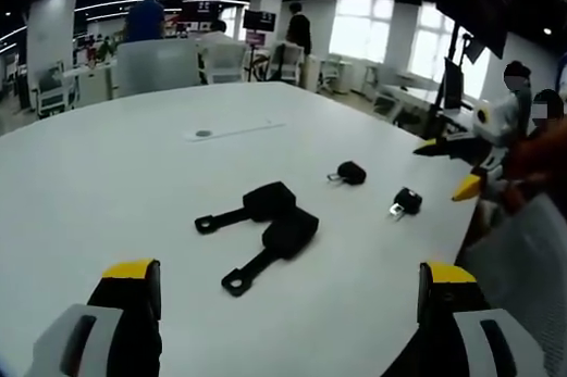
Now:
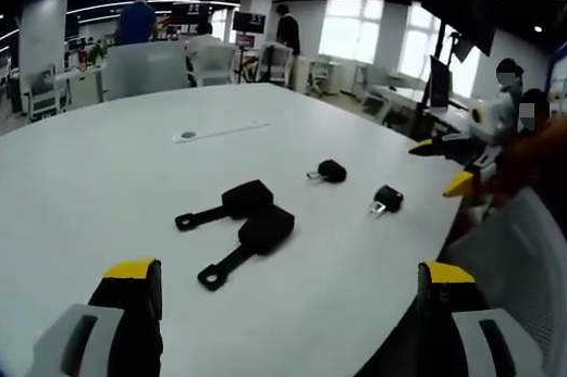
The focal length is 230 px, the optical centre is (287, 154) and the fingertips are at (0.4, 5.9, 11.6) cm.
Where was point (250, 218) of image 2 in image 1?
[274, 221]
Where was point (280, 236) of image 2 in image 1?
[304, 239]
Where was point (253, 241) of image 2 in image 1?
[277, 245]
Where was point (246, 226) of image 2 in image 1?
[270, 229]
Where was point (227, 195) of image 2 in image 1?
[249, 196]
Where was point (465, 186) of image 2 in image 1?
[472, 189]
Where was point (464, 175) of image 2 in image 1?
[471, 178]
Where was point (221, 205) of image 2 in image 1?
[242, 207]
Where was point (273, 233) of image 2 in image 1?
[297, 237]
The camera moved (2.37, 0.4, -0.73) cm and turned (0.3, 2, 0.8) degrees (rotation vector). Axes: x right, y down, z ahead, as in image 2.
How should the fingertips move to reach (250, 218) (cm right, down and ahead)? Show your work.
Same point in image 1: (274, 221)
Lens distortion: small
Corrected for the turn = (274, 221) rotated by (-0.3, -2, -0.8) degrees = (267, 223)
Disparity in x = 267 - 250 = 17 px
Pixels from centre = 267 - 287 = -20 px
Depth = (focal length * move right - pixels from centre * move ahead) / disparity = (230 * 2.37 - (-20) * (-0.73)) / 17 = (545.1 - 14.6) / 17 = 530.5 / 17 = 31.2 cm
Right of the camera ~ -5.2 cm
Down from the camera ~ 9.1 cm
Offset = (right, down, depth) - fingertips = (-5.2, 9.1, 31.2) - (0.4, 5.9, 11.6) = (-5.6, 3.2, 19.6) cm
Would closing now pinch that exact spot? no
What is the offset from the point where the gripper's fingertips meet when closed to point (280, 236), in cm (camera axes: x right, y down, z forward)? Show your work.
Same point in image 1: (304, 239)
Lens distortion: too large to triangulate
Depth ~ 29.7 cm
Right of the camera ~ -1.0 cm
Down from the camera ~ 11.1 cm
Offset = (right, down, depth) - fingertips = (-1.0, 11.1, 29.7) - (0.4, 5.9, 11.6) = (-1.4, 5.2, 18.1) cm
Would closing now pinch that exact spot? no
